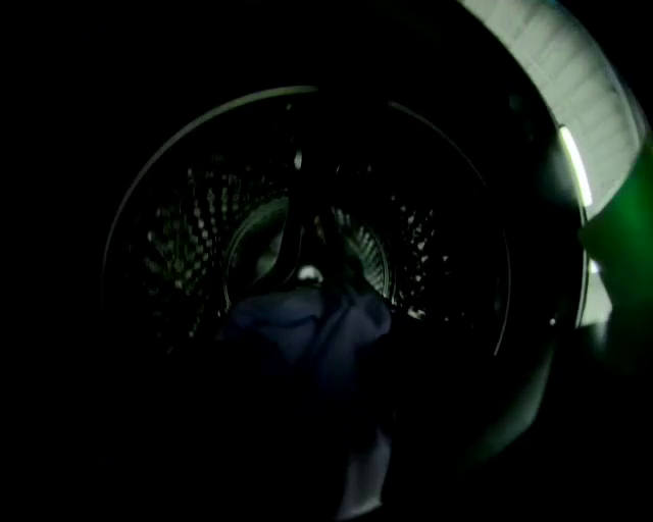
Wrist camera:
So is the spot at pixel (x=264, y=253) further from the camera than 0.7 meters, would you say? Answer: nope
From the spot at pixel (x=263, y=224), how far is the spot at pixel (x=263, y=258)? Use a full sentence. Answer: The estimated distance from the spot at pixel (x=263, y=258) to the spot at pixel (x=263, y=224) is 0.091 meters.
Give me the range from the camera to the spot at pixel (x=263, y=258). Use a full sentence. Answer: Seen from the camera, the spot at pixel (x=263, y=258) lies at a depth of 0.395 meters.
What's the range from the camera to the spot at pixel (x=263, y=224)? Use a full sentence. Answer: Seen from the camera, the spot at pixel (x=263, y=224) lies at a depth of 0.393 meters.
What's the camera depth reading for the spot at pixel (x=262, y=228)? Use a full sentence. Answer: The spot at pixel (x=262, y=228) lies at roughly 0.393 meters from the camera.
If you stretched a string from the spot at pixel (x=262, y=228) straight to the spot at pixel (x=264, y=253), how long would it be? Use a full sentence. Answer: The straight-line distance between the spot at pixel (x=262, y=228) and the spot at pixel (x=264, y=253) is 0.067 meters.
